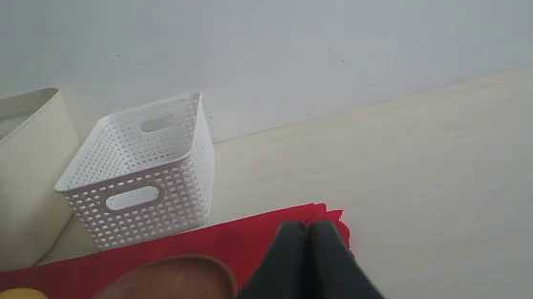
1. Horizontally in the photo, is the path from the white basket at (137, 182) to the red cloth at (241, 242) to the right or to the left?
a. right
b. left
a.
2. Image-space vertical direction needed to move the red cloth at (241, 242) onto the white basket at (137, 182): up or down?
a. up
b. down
a.
